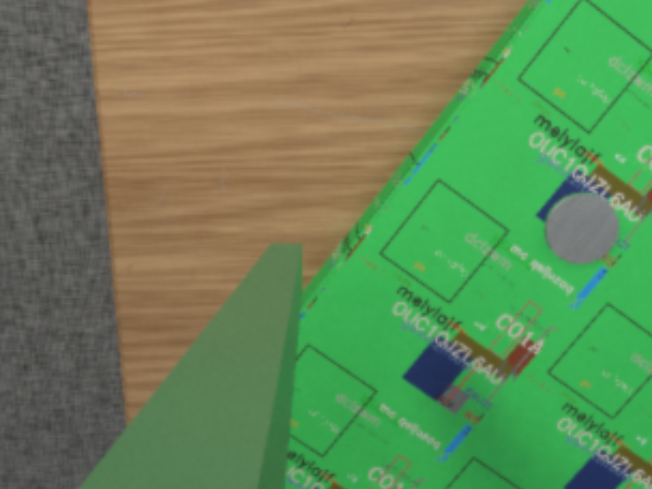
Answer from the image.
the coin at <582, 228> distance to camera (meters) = 0.20
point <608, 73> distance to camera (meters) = 0.19
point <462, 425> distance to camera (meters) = 0.23
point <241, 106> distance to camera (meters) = 0.21
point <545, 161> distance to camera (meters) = 0.20
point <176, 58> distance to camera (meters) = 0.21
